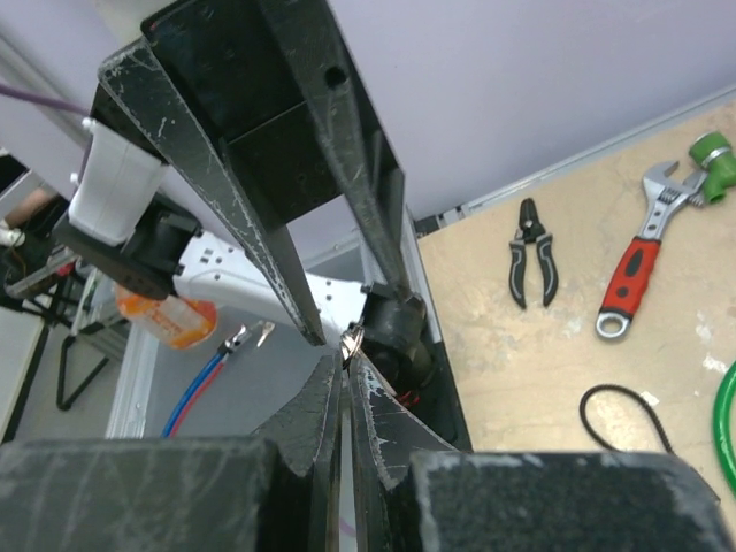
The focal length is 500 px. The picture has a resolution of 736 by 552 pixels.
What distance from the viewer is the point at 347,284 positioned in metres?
0.529

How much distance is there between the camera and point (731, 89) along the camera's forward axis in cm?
68.3

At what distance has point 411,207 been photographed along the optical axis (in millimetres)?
816

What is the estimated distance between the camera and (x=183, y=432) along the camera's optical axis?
0.737 m

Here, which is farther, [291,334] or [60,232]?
[291,334]

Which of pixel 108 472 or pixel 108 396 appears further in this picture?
pixel 108 396

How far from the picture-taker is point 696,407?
467mm

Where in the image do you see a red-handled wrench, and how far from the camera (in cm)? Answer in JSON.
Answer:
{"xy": [637, 262], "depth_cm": 56.1}

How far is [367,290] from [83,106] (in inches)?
16.65

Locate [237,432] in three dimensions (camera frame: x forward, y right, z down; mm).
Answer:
(692, -183, 220)

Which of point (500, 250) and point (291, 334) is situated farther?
point (291, 334)

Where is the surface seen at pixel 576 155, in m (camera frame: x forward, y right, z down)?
(0.746, 0.308, -0.178)

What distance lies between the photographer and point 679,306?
52.9 cm

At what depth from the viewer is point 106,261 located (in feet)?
1.579

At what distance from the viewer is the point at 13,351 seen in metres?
2.550

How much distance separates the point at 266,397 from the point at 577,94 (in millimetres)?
607

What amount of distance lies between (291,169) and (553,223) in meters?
0.526

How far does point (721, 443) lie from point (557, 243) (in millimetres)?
289
